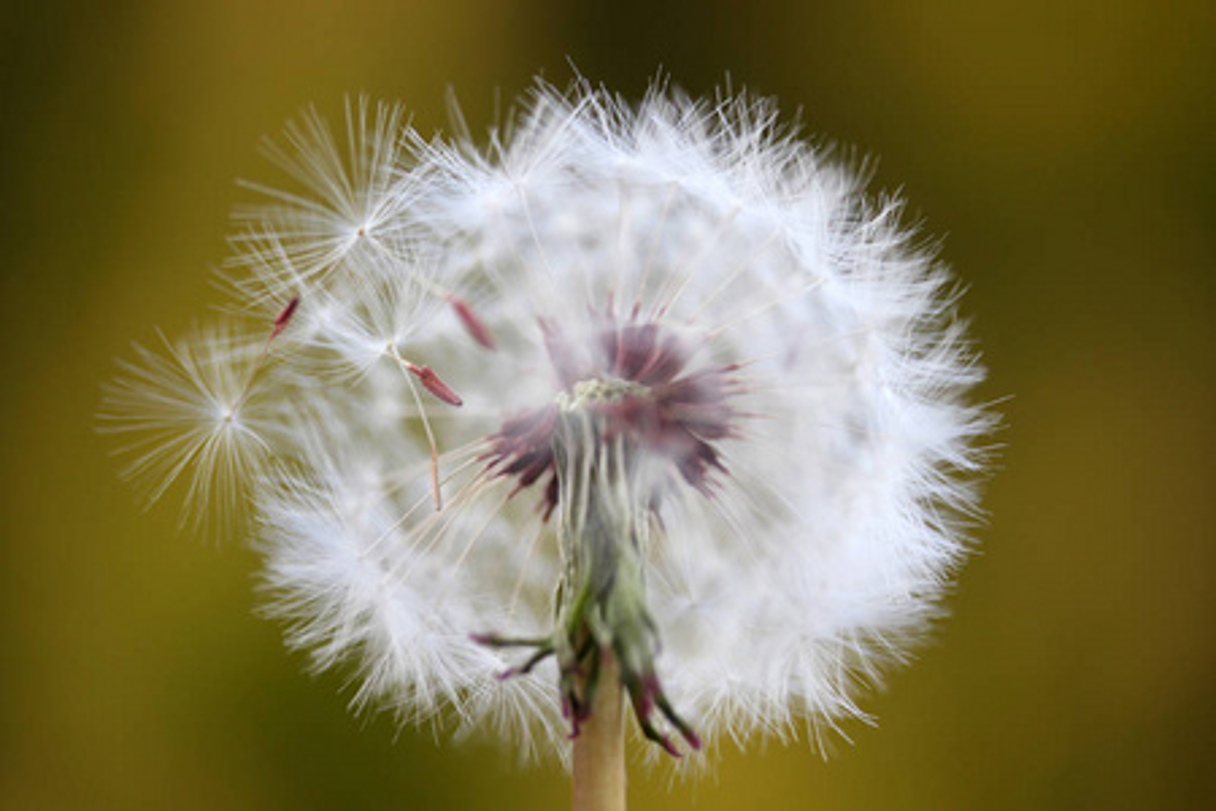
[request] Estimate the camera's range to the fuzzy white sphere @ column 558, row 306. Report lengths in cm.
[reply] 13.1 centimetres
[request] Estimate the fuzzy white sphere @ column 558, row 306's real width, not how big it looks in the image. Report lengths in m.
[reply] 0.047 metres
